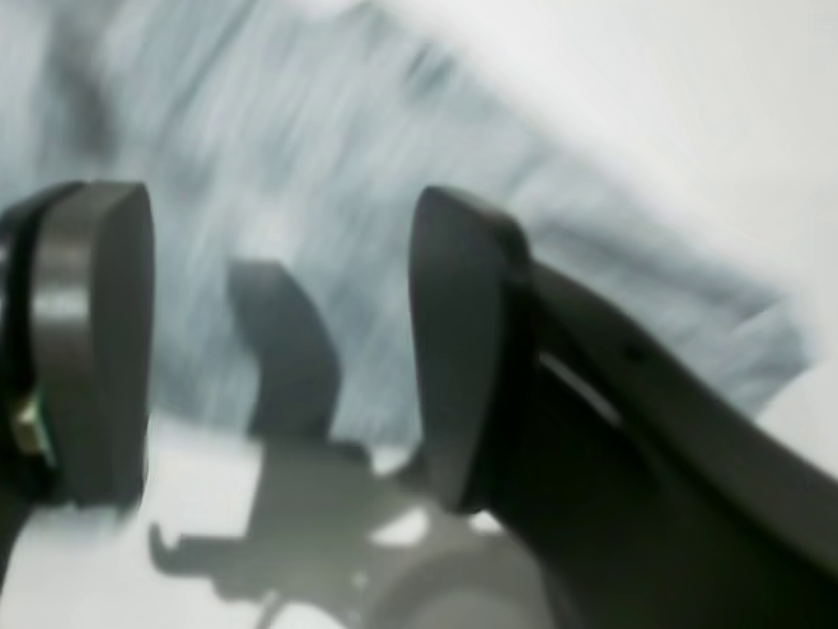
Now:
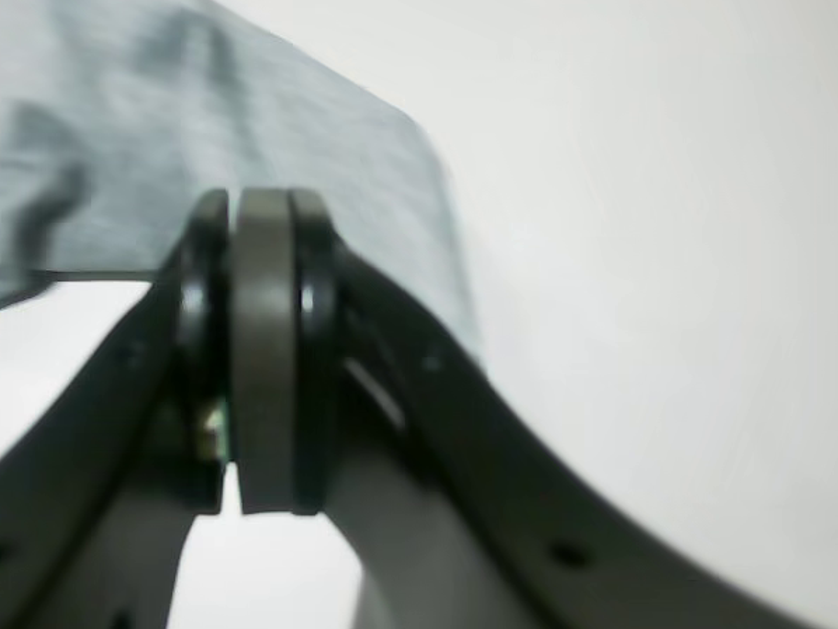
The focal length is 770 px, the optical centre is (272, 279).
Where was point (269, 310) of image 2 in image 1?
moved
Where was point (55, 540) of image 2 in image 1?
on the gripper
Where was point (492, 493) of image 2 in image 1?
on the gripper
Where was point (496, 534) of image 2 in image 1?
on the gripper
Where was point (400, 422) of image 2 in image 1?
on the gripper
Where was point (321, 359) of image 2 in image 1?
on the gripper
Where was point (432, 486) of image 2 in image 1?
on the gripper
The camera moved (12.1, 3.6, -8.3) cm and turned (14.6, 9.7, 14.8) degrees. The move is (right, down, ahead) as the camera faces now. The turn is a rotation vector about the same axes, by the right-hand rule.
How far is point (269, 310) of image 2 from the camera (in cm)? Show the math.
Match in image 1: it moved, so can't triangulate
Depth ≈ 9.4 cm
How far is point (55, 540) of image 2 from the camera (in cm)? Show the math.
Match in image 1: it moves with the camera, so can't triangulate
Depth ≈ 6.1 cm
